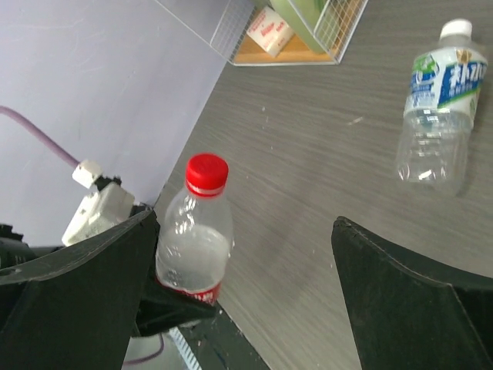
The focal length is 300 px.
To reach the red cap at pixel (x=208, y=169) starting at the bottle at pixel (x=449, y=72), which would be the wrong way to move in the image, left or right?
right
Suppose the robot is aiming for the red cap at pixel (x=208, y=169) but is positioned above the bottle at pixel (x=449, y=72) by mistake. To fix this, should it move right or left?
left
If this photo were flipped upside down, would the bottle at pixel (x=449, y=72) appear above the red cap at pixel (x=208, y=169)?
no
